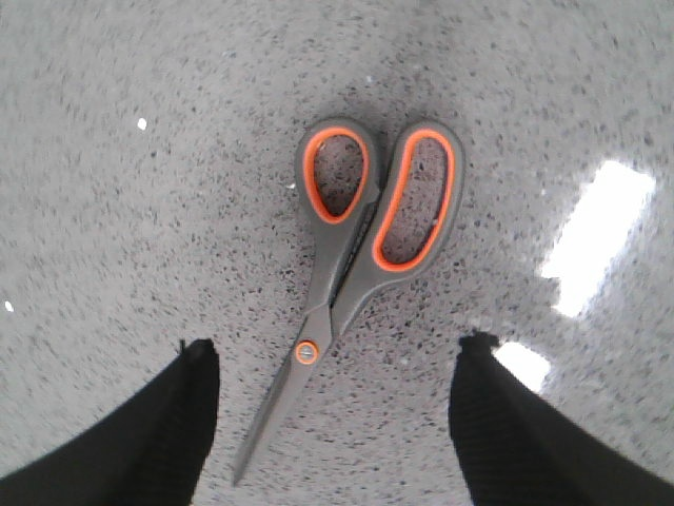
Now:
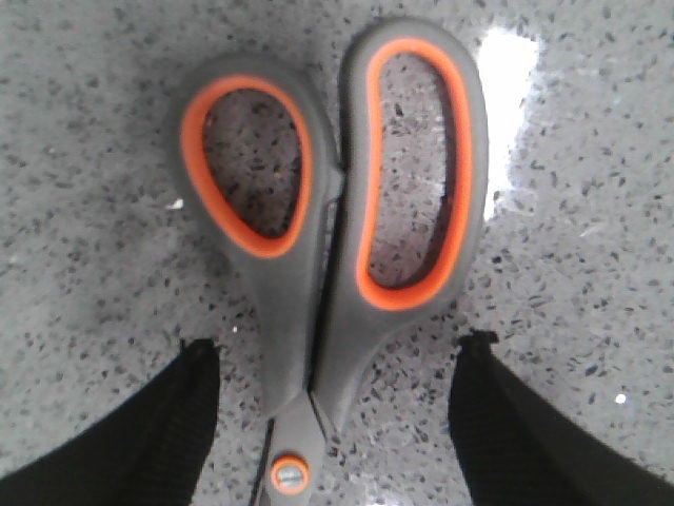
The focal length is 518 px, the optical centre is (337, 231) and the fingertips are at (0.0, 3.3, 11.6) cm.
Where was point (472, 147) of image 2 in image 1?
[451, 195]
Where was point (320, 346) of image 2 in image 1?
[343, 283]
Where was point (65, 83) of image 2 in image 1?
[257, 111]
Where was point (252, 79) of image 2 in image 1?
[349, 131]
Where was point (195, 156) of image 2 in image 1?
[309, 163]
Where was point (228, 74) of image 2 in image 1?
[337, 125]
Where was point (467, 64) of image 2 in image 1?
[459, 151]
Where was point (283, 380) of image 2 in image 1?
[318, 294]
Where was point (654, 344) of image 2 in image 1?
[540, 342]
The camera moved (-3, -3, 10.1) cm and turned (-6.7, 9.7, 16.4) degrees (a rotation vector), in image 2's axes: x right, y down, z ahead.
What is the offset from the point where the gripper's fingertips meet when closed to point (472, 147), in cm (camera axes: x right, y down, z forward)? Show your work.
Match in image 1: (451, 195)
Lens distortion: small
With the camera's turn undone = (451, 195) rotated by (6.7, -9.7, -16.4) degrees = (341, 117)
Parallax in x = 341 - 472 = -131 px
Pixels from centre = 341 - 337 = 4 px
Depth = (focal length * move right - pixels from centre * move ahead) / parallax = (518 * (-3) - 4 * 10.1) / (-131) = (-1554 - 40.4) / (-131) = -1594.4 / (-131) = 12.2 cm
Right of the camera = (x - centre x) * depth / focal length = (472 - 337) * 12.2 / 518 = 3.2 cm
Down from the camera = (y - centre y) * depth / focal length = (147 - 231) * 12.2 / 518 = -2.0 cm
Offset = (right, down, depth) - fingertips = (3.2, -2.0, 12.2) - (0.0, 3.3, 11.6) = (3.2, -5.3, 0.6) cm
Between the fingers? no
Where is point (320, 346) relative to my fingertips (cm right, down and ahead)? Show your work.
Match in image 1: (343, 283)
Lens distortion: small
With the camera's turn undone = (343, 283) rotated by (6.7, -9.7, -16.4) degrees = (262, 232)
Parallax in y = 232 - 346 = -114 px
Pixels from centre = 232 - 231 = 1 px
Depth = (focal length * move down - pixels from centre * move ahead) / parallax = (518 * (-3) - 1 * 10.1) / (-114) = (-1554 - 10.1) / (-114) = -1564.1 / (-114) = 13.7 cm
Right of the camera = (x - centre x) * depth / focal length = (320 - 337) * 13.7 / 518 = -0.4 cm
Down from the camera = (y - centre y) * depth / focal length = (346 - 231) * 13.7 / 518 = 3.0 cm
Offset = (right, down, depth) - fingertips = (-0.4, 3.0, 13.7) - (0.0, 3.3, 11.6) = (-0.4, -0.3, 2.1) cm
Between the fingers? no
